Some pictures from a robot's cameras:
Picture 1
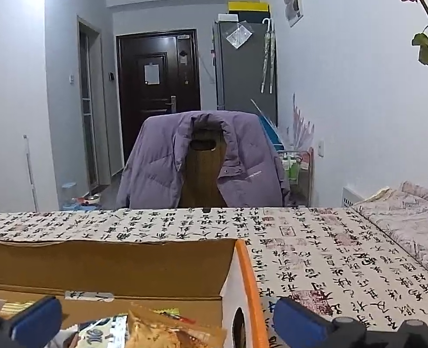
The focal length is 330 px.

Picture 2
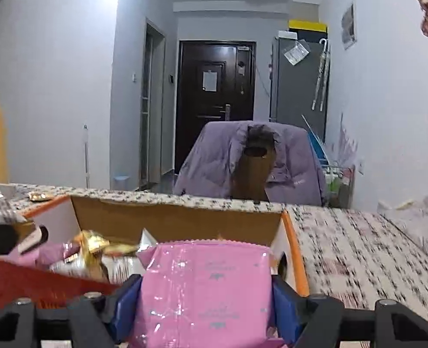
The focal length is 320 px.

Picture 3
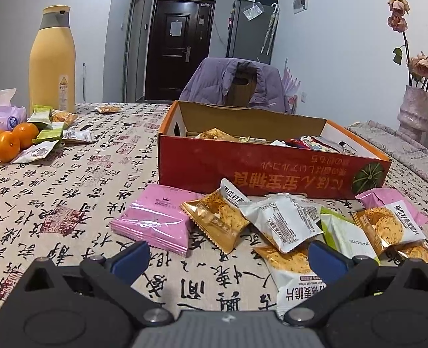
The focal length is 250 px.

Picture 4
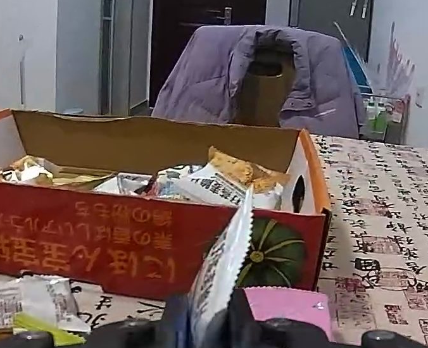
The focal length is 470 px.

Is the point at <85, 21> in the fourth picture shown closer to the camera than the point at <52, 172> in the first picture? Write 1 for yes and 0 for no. 0
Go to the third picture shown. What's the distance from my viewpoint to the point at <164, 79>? 4.55 m
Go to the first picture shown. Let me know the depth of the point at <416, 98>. 0.87 m
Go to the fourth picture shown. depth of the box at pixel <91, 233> 0.27 m
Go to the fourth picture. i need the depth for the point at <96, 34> 3.46 m
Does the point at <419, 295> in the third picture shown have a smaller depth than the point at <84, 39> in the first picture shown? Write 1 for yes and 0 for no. 1
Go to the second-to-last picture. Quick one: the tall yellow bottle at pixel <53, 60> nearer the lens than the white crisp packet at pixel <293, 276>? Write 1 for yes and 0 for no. 0
